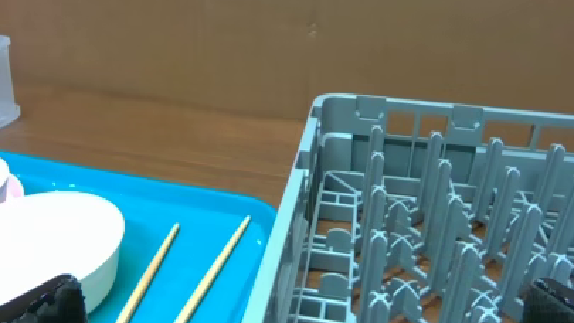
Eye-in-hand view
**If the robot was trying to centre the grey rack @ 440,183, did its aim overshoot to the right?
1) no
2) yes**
1

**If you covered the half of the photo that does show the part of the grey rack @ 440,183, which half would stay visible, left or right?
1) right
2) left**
2

